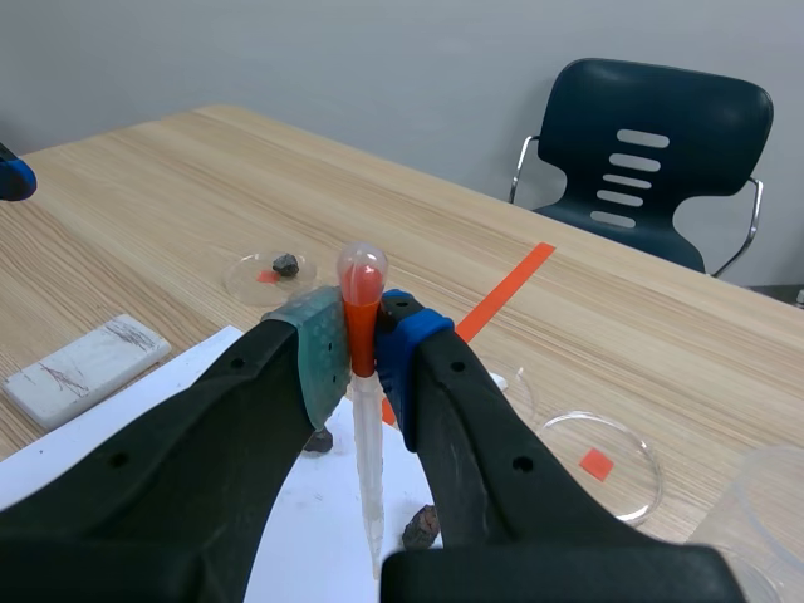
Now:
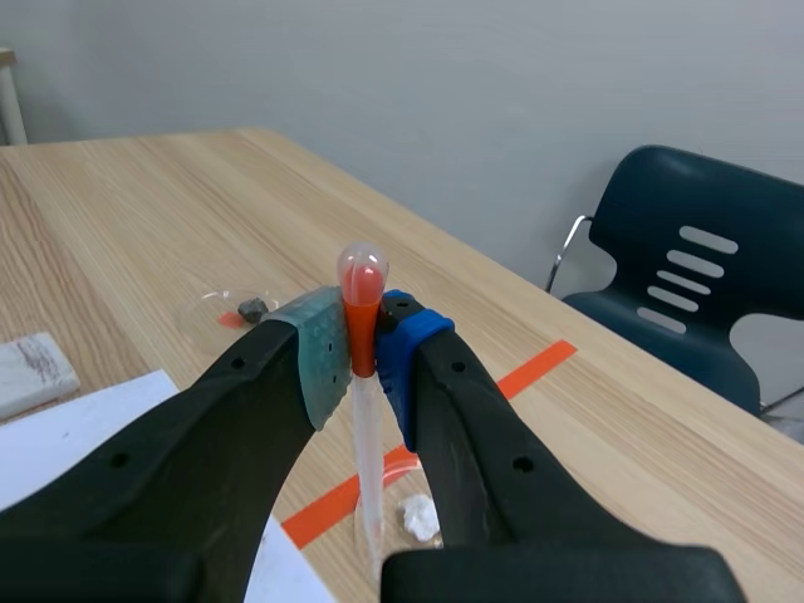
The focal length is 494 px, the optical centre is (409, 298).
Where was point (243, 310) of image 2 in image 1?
[277, 266]
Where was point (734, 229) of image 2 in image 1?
[664, 125]
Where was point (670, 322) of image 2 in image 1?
[620, 219]
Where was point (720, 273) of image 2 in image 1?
[657, 167]
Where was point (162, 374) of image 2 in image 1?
[232, 329]
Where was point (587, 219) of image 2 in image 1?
[534, 138]
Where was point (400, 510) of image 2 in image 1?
hidden
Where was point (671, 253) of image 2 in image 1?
[612, 156]
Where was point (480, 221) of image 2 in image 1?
[435, 158]
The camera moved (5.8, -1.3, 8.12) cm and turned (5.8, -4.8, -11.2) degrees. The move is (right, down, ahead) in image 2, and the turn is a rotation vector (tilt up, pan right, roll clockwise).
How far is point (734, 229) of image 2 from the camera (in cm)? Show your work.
In image 1: (664, 125)
Lens distortion: small
Corrected for the turn = (664, 125) rotated by (-5.8, 4.8, 11.2) degrees = (737, 229)
Disparity in x = 737 - 734 = 3 px, too small to triangulate
Estimated depth ≈ 92.8 cm
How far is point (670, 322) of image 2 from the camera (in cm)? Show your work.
In image 1: (620, 219)
Lens distortion: small
Corrected for the turn = (620, 219) rotated by (-5.8, 4.8, 11.2) degrees = (676, 315)
Disparity in y = 315 - 322 = -7 px, too small to triangulate
Estimated depth ≈ 110.9 cm
